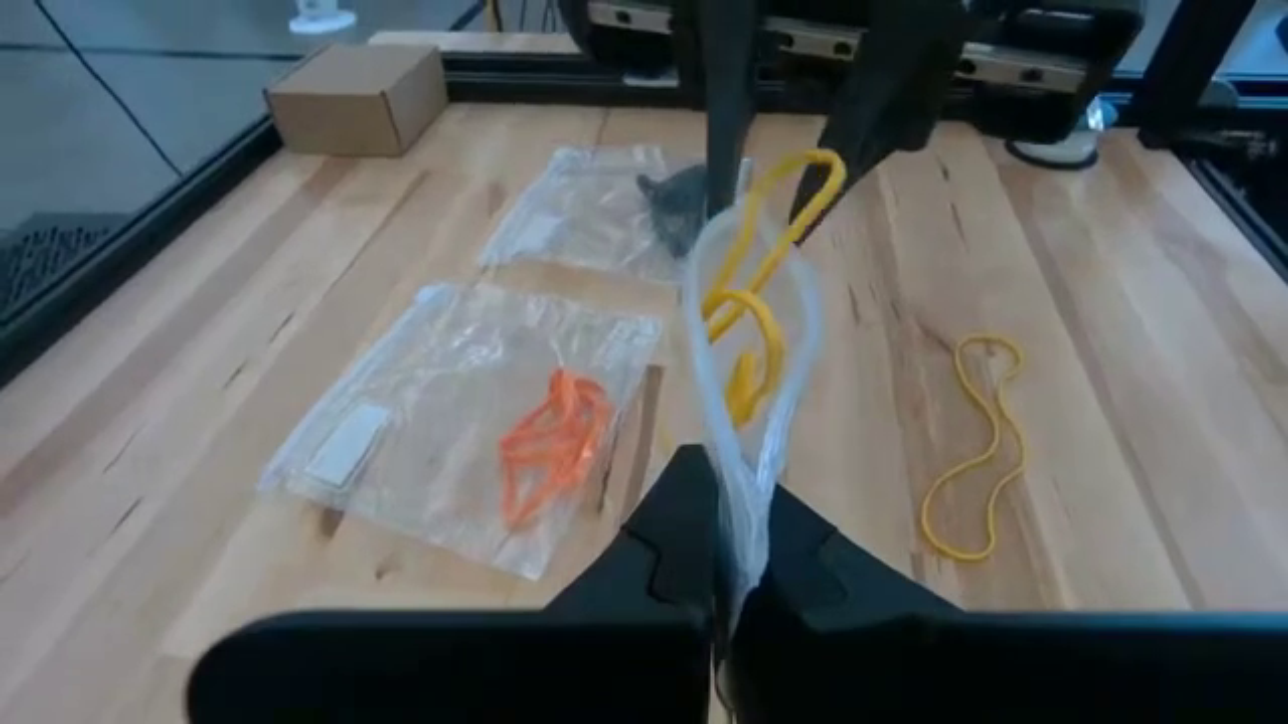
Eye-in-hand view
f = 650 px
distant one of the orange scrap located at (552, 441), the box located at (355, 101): box
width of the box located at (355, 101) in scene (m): 0.140
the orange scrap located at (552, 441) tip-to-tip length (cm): 7.9
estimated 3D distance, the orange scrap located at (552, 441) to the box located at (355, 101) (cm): 35.5
